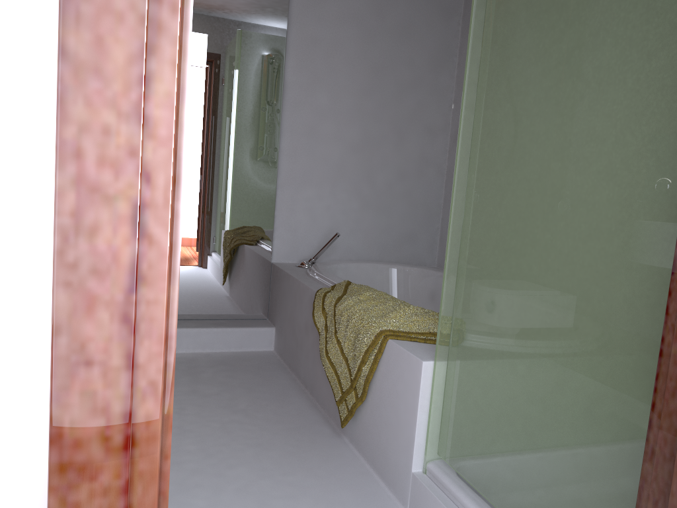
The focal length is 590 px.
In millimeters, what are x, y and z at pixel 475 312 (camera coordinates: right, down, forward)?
(351, 150, 1506)

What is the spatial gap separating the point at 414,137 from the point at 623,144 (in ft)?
7.98

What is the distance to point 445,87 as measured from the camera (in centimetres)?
349

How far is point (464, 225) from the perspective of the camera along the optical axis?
157 centimetres

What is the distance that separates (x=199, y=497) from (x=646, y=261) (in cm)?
133

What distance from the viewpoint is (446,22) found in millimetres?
3429

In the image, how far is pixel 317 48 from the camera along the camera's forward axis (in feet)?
10.5

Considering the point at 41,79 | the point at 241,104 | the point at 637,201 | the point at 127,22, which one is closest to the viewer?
the point at 127,22

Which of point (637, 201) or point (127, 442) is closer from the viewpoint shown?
point (127, 442)

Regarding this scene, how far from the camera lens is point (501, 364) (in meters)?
1.40

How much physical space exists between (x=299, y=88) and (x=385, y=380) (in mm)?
1895

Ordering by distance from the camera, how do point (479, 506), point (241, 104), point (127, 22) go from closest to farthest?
1. point (127, 22)
2. point (479, 506)
3. point (241, 104)

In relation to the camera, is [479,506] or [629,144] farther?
[479,506]

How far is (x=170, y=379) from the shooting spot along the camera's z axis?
493 millimetres

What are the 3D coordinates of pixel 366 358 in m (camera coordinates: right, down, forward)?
(0.09, 0.34, 1.91)

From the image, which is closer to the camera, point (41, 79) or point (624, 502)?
point (41, 79)

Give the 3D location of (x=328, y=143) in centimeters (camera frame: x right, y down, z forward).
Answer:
(-5, -62, 329)

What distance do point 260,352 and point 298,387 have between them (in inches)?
21.4

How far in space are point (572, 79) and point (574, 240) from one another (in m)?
0.33

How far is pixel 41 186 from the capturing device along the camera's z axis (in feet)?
1.50

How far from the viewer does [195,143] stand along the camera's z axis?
3.02m

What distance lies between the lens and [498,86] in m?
1.45

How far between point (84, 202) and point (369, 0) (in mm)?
3166
